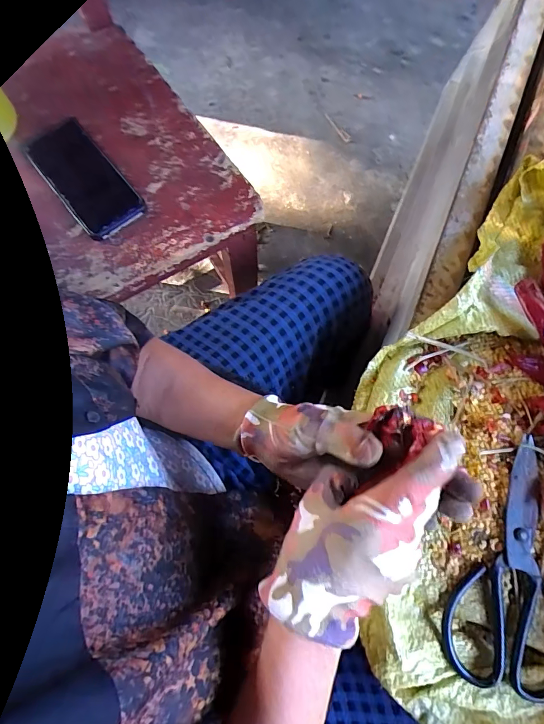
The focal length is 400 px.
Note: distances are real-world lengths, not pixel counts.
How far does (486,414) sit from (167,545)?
286mm

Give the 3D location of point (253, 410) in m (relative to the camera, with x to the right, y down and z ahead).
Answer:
(-0.014, 0.038, 0.316)

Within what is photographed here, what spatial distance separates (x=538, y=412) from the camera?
353 millimetres

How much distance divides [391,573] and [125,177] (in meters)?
0.50

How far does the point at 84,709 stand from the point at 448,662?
28.1cm

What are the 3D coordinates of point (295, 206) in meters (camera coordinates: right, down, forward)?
(0.067, -0.437, 1.132)

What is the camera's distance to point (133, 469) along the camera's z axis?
0.983 ft

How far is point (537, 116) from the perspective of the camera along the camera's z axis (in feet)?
1.59

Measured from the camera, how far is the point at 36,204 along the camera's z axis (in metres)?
0.48

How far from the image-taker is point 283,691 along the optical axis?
0.24m

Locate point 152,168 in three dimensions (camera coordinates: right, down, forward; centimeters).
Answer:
(-15.0, -24.4, 50.5)

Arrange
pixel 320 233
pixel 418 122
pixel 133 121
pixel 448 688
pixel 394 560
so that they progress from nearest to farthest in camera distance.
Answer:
1. pixel 394 560
2. pixel 448 688
3. pixel 133 121
4. pixel 320 233
5. pixel 418 122

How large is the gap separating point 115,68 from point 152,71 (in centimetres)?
5.9

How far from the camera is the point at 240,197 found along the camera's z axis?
50.5 centimetres

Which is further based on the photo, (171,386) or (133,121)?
(133,121)

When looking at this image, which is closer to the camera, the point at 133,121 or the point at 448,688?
the point at 448,688

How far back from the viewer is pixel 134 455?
0.31 meters

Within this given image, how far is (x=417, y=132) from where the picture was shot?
1.30m

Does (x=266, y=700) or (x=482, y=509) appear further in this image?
(x=482, y=509)

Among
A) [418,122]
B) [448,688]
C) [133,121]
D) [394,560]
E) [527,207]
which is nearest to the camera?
[394,560]

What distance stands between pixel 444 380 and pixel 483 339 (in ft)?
0.19

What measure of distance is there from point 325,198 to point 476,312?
913 mm

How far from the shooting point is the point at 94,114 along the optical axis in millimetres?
513
